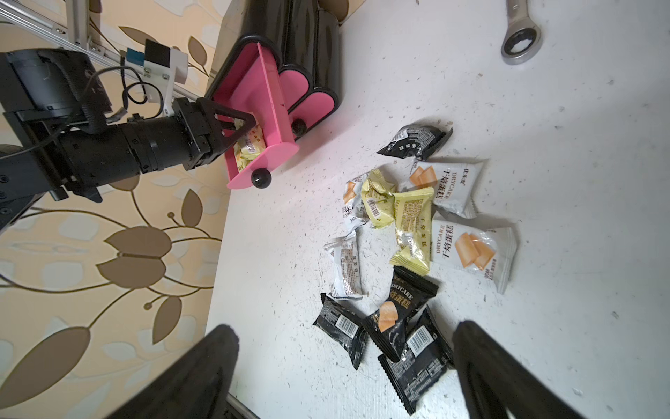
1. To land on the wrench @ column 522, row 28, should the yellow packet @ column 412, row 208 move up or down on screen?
up
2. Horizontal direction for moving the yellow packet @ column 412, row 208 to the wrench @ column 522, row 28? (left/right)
right
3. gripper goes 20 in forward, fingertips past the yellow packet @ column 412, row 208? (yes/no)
Yes.
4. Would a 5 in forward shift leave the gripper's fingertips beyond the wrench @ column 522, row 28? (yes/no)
No.
